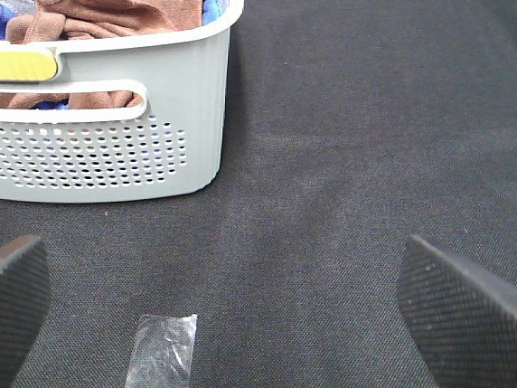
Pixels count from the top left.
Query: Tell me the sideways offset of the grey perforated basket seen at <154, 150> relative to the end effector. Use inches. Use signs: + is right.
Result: -2.2
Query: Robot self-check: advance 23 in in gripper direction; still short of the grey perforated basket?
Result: Nope
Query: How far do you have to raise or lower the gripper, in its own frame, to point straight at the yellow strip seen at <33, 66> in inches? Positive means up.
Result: +0.9
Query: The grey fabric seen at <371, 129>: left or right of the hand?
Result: right
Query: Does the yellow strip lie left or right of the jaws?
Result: left
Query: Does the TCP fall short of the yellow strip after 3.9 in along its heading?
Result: Yep
